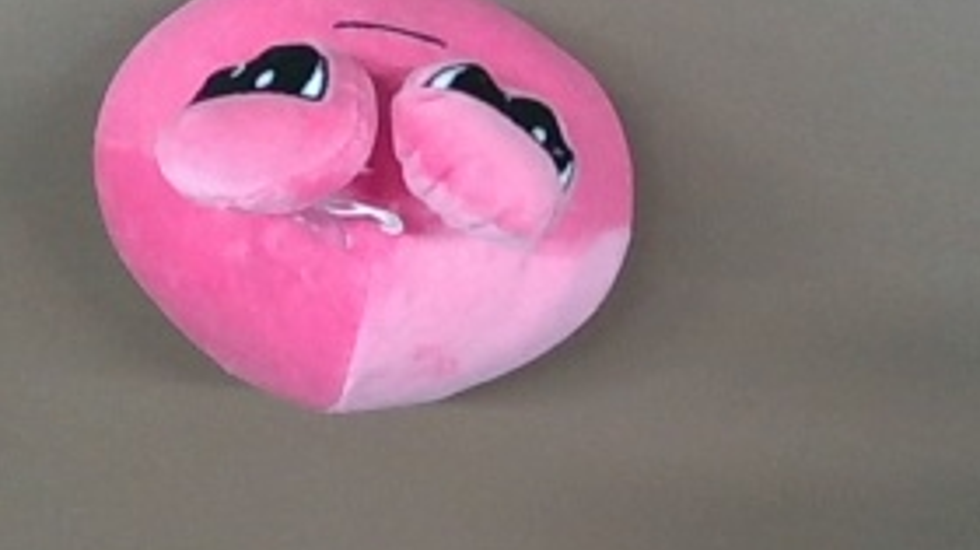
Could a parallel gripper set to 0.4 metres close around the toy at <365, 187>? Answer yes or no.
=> Yes
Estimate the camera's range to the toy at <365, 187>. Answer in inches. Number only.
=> 15.7
